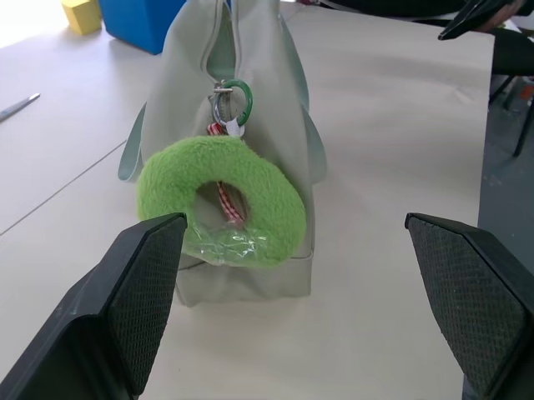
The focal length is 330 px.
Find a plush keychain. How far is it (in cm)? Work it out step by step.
Pixel: (264, 239)
Edge pixels: (159, 152), (291, 255)
Apparent span = √((291 - 159)² + (255 - 152)²) = 167 px
Physical span ≈ 7.7 cm
Depth = focal length × physical span / apparent span = 330 × 7.7 / 167 = 15.2 cm
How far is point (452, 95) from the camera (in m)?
0.473
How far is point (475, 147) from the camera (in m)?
0.386
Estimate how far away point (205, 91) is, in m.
0.178
